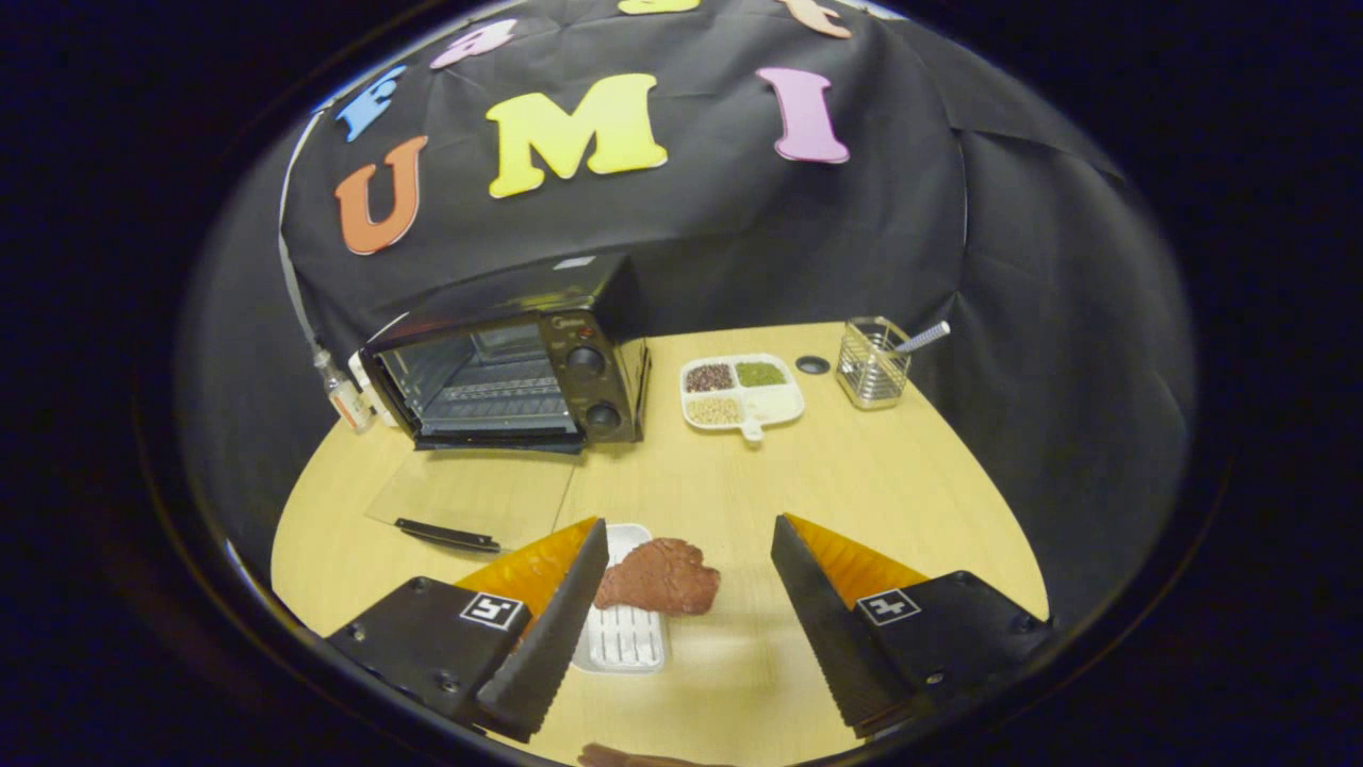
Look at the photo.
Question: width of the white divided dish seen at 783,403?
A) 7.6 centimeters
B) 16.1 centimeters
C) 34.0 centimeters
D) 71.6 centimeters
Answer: B

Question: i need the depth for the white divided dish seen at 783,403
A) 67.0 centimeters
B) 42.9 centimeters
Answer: B

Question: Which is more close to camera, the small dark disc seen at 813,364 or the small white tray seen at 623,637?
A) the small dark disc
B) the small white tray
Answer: B

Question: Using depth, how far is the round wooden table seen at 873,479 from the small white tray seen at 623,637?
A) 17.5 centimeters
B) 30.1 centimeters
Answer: B

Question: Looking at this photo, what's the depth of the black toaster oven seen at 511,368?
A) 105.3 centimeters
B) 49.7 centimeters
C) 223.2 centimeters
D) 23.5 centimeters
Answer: B

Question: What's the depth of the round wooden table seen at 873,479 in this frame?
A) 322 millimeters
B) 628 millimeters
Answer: A

